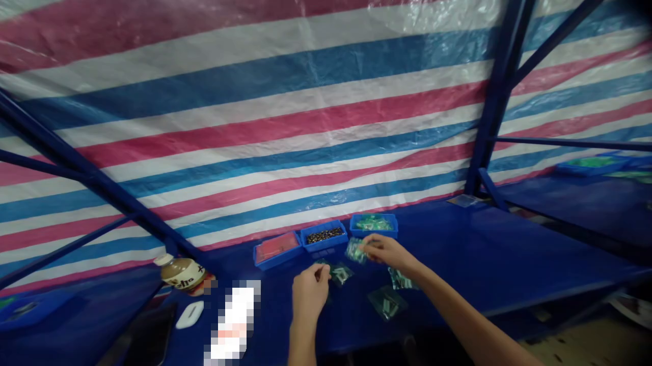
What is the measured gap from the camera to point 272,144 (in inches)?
18.54

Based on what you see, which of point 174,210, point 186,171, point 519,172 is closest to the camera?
point 186,171

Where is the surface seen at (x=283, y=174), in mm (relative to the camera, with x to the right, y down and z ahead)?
(-148, -46, 570)

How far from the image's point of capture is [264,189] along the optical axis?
604 millimetres

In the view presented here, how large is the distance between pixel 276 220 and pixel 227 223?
0.615ft

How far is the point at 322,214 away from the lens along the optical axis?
65.1cm

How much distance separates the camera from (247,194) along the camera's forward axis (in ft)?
1.965

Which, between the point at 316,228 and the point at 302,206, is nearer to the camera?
the point at 316,228

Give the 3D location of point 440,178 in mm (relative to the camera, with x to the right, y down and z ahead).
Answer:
(438, -31, 607)

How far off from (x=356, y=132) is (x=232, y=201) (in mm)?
539

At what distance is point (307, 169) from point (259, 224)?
1.189ft

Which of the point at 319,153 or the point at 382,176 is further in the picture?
the point at 382,176

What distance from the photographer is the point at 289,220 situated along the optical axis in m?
0.658

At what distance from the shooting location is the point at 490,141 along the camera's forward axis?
0.530 metres

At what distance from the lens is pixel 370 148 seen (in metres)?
0.525

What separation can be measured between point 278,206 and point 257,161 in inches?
10.16

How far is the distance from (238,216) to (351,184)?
0.477m

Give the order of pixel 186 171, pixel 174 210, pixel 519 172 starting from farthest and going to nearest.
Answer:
pixel 519 172, pixel 174 210, pixel 186 171

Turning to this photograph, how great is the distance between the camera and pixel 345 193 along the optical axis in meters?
0.659

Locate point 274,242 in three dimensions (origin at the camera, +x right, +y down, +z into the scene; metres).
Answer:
(-0.169, 0.256, 0.531)

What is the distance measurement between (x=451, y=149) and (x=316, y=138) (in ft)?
1.563

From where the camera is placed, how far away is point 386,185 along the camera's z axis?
641 mm
